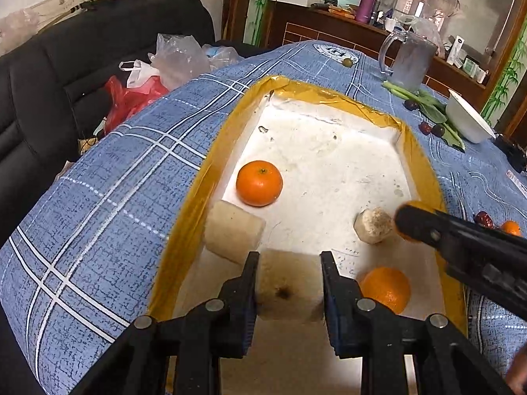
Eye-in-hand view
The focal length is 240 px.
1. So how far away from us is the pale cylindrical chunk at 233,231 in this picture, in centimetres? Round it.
14 centimetres
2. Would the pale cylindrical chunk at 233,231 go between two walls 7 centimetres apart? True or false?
True
